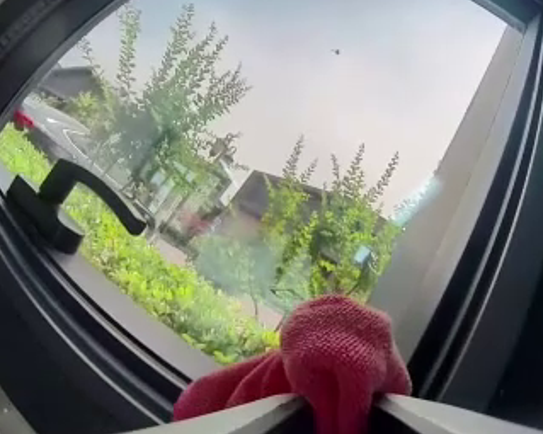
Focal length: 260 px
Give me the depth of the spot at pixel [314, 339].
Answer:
8.2 centimeters
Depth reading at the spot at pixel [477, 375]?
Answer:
8.4 centimeters
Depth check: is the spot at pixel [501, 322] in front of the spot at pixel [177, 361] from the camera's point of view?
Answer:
yes
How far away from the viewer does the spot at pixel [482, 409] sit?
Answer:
7.5 centimeters
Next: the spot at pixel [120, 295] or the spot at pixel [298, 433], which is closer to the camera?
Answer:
the spot at pixel [298, 433]
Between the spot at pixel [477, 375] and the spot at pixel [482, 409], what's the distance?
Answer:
1.9 centimeters
